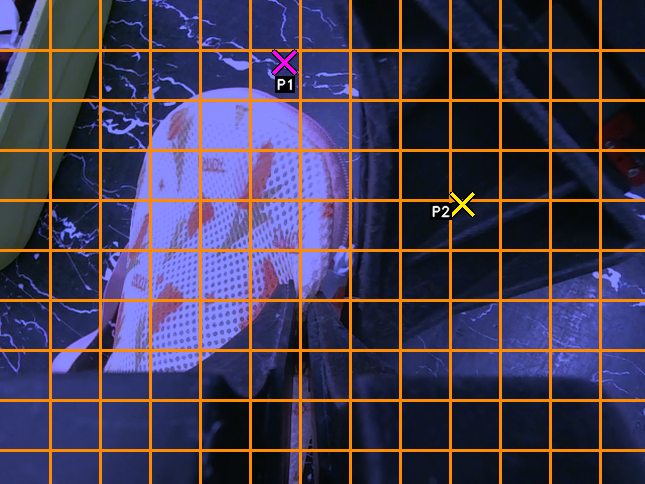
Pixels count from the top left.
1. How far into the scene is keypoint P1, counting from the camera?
Roughly 338 mm.
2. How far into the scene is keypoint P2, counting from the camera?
Roughly 111 mm.
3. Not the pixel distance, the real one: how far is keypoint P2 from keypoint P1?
Roughly 270 mm.
